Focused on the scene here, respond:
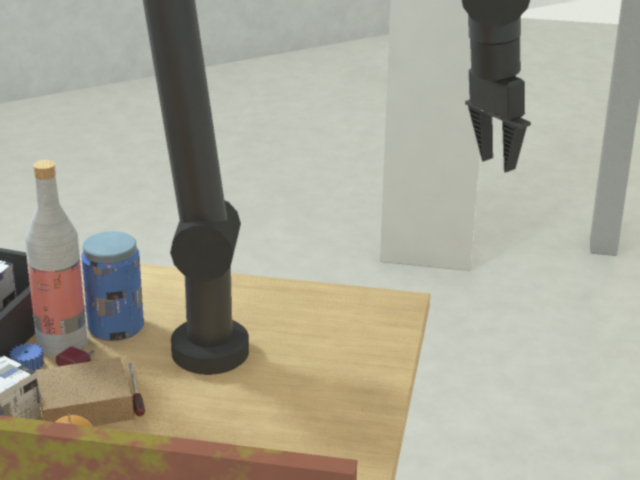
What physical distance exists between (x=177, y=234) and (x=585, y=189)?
2.71 m

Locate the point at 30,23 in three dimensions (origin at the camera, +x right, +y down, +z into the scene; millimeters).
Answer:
(-1141, -853, 4707)

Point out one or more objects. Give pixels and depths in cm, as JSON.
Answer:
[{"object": "bottle", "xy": [54, 269], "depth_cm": 173.0}, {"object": "plug", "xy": [73, 356], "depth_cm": 175.7}]

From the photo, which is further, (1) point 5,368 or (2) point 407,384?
(2) point 407,384

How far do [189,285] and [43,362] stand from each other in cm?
25.8

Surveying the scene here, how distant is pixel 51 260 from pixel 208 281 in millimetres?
229

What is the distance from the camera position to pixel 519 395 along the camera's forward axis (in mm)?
3025

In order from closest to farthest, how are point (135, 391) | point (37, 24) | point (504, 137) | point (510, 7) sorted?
point (510, 7)
point (504, 137)
point (135, 391)
point (37, 24)

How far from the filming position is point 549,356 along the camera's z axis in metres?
3.19

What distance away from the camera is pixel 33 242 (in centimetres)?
171.7

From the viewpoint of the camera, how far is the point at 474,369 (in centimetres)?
312.7

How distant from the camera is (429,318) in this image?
3352 millimetres

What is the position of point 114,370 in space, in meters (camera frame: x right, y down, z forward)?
(-0.292, 0.185, 1.697)

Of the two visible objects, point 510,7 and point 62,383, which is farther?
point 62,383

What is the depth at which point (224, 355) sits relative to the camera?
1751mm

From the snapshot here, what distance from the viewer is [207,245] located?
65.75 inches

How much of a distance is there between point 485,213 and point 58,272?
94.70 inches

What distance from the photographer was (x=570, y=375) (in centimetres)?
310.8
